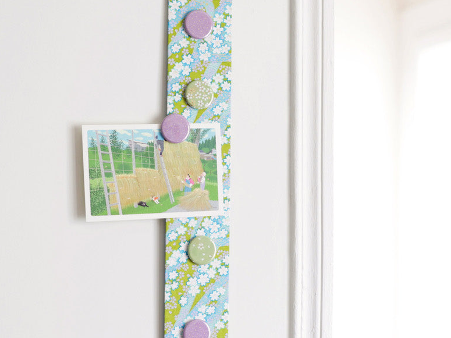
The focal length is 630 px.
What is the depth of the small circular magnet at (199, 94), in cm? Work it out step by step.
Edges: (198, 79), (198, 110)
Real size ≈ 3.7 cm
Apparent size = 110 - 79 = 31 px
Distance = focal length * real size / apparent size = 630 * 3.7 / 31 = 75.2 cm
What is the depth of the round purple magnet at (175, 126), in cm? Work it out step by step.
Edges: (175, 113), (175, 143)
Real size ≈ 3.5 cm
Apparent size = 143 - 113 = 30 px
Distance = focal length * real size / apparent size = 630 * 3.5 / 30 = 73.5 cm
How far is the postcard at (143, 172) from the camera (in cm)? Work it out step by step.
Edges: (83, 172), (221, 172)
Real size ≈ 15.6 cm
Apparent size = 221 - 83 = 138 px
Distance = focal length * real size / apparent size = 630 * 15.6 / 138 = 71.2 cm
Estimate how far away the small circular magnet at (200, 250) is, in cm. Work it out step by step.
Edges: (201, 235), (201, 264)
Real size ≈ 3.4 cm
Apparent size = 264 - 235 = 29 px
Distance = focal length * real size / apparent size = 630 * 3.4 / 29 = 73.9 cm
